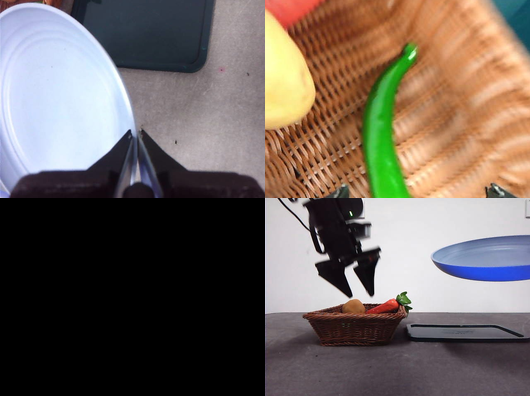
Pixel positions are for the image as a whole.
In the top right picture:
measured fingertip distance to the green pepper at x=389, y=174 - 6.0 cm.
